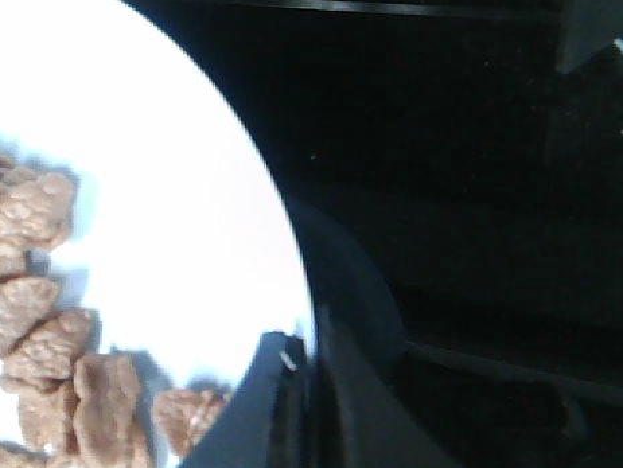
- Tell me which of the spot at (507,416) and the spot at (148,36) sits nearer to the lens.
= spot at (148,36)
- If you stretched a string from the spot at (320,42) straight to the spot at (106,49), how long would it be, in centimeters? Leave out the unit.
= 8.6
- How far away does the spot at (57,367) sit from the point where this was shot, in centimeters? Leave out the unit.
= 14.1
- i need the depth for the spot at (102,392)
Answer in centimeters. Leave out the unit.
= 13.8
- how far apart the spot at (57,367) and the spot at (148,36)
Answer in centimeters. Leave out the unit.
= 7.2
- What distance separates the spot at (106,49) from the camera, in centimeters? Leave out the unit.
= 12.4
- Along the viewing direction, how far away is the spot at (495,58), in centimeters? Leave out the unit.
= 18.1
